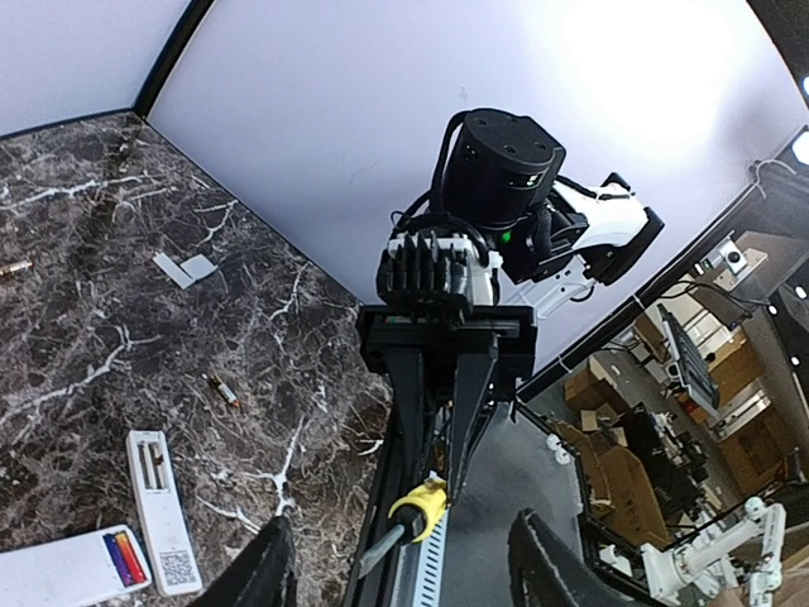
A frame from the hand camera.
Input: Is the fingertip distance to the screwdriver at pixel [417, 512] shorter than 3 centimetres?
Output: No.
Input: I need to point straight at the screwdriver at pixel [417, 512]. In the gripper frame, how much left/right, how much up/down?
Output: 0.6 centimetres to the right and 5.0 centimetres down.
